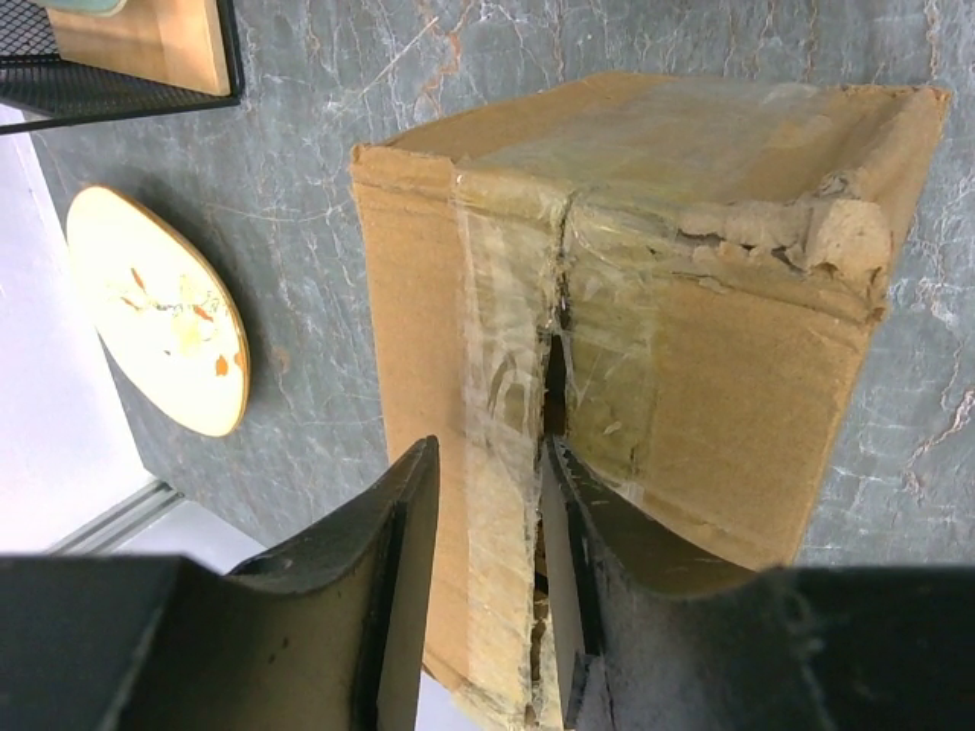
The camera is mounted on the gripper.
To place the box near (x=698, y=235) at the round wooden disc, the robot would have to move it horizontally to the left in the image.
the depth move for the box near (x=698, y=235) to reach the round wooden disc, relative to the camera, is farther
